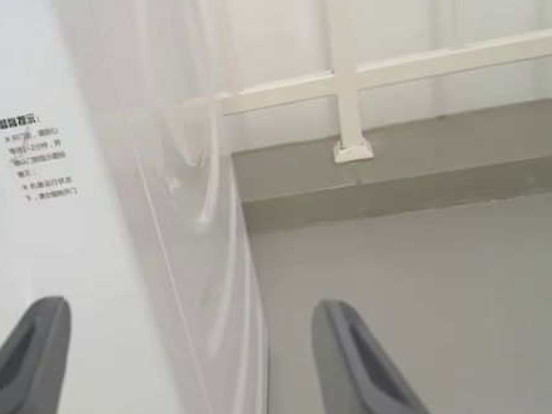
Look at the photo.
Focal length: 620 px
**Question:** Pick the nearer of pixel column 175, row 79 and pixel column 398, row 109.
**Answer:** Pixel column 175, row 79

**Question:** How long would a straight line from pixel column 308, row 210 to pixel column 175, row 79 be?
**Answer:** 2.5 ft

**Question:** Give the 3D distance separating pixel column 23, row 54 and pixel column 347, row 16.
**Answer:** 3.3 ft

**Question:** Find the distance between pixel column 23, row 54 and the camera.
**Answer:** 0.9 ft

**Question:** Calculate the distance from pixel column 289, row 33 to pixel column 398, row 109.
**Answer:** 1.0 ft

